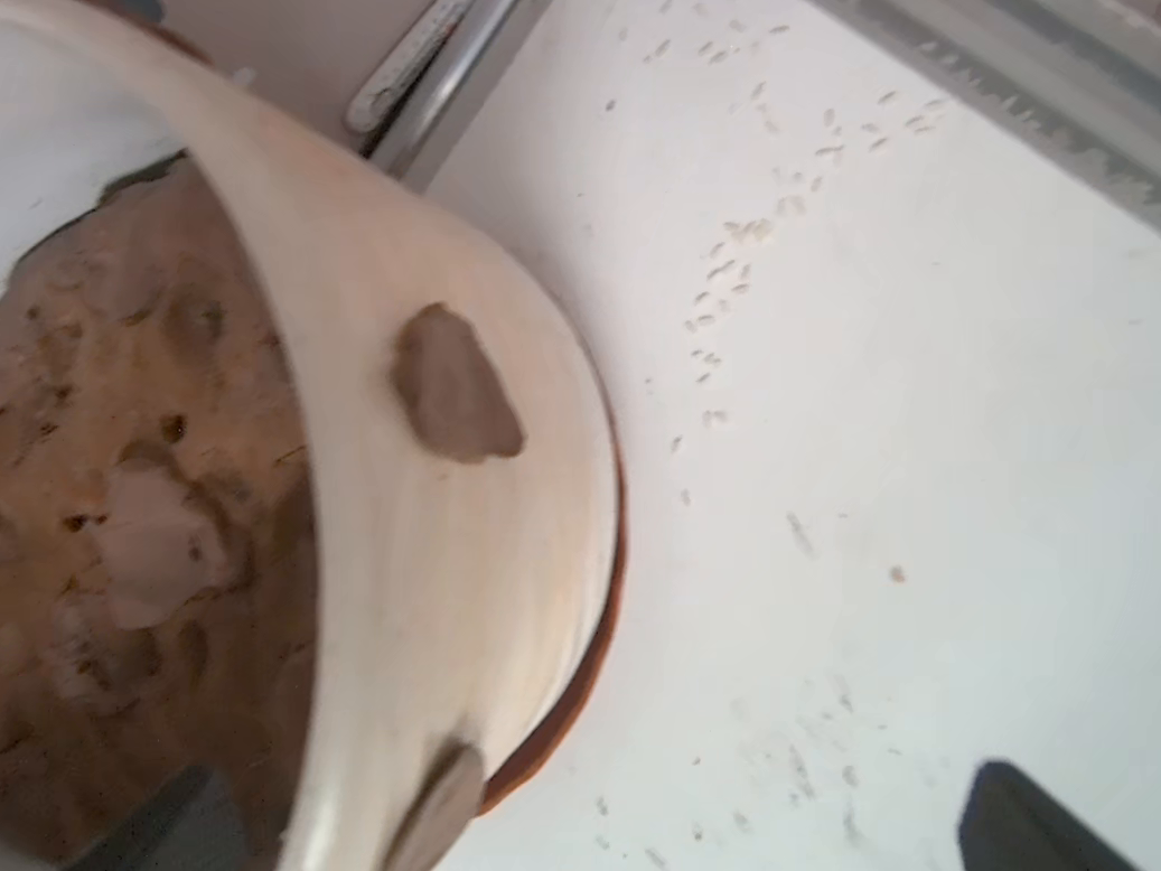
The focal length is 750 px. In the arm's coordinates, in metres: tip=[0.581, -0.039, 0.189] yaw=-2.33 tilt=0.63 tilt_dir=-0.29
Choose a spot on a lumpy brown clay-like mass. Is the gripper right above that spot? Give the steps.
Lumpy brown clay-like mass: pixel (102, 517)
Spot straight below the gripper: (757, 580)
Gap right in the picture: about -0.154 m
Gap up in the picture: about 0.024 m
Picture right, in the arm's axes = (cos(yaw), sin(yaw)) = (cos(-2.33), sin(-2.33)) = (-0.688, -0.725)
Picture up, in the arm's axes = (-sin(yaw), cos(yaw)) = (0.725, -0.688)
Move = gap right * picture right + gap up * picture up = -0.154 * (-0.688, -0.725) + 0.024 * (0.725, -0.688) = (0.123, 0.095) m
Target = tip + move = (0.581, -0.039) + (0.123, 0.095) = (0.704, 0.056) m
Length of the move = sqrt(0.123^2 + 0.095^2) = 0.155 m
Lined up (within 0.02 m)? 0.155 >= 0.02, so no
